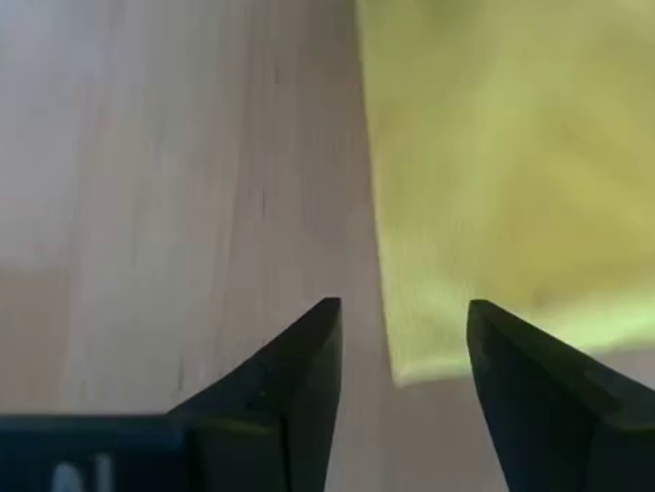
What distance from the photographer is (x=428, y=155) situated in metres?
0.147

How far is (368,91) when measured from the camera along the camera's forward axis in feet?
0.510

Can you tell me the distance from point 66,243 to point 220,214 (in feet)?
0.160

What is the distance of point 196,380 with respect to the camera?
0.134m

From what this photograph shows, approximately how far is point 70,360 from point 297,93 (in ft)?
0.353

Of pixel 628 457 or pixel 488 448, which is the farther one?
pixel 488 448

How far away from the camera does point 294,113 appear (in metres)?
0.156

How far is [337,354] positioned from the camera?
98 mm

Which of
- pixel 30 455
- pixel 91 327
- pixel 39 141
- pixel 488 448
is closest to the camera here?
pixel 30 455

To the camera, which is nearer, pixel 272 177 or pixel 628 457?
pixel 628 457

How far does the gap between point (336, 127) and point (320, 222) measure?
3.3cm

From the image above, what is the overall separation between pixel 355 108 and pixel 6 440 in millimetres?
136

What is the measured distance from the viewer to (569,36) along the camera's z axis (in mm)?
154

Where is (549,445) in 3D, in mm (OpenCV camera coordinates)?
(34, 31, 68)

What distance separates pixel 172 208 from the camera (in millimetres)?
151

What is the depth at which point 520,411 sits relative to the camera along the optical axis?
77 mm

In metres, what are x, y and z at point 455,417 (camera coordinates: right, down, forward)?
(0.035, 0.047, 0.124)

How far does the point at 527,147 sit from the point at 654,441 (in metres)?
0.115

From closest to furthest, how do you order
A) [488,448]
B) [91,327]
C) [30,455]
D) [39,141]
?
[30,455] < [488,448] < [91,327] < [39,141]

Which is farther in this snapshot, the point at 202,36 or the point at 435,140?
the point at 202,36

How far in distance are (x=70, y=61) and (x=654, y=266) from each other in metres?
0.204

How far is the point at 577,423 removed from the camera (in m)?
0.061

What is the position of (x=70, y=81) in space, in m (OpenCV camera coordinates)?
(-0.089, -0.057, 0.168)
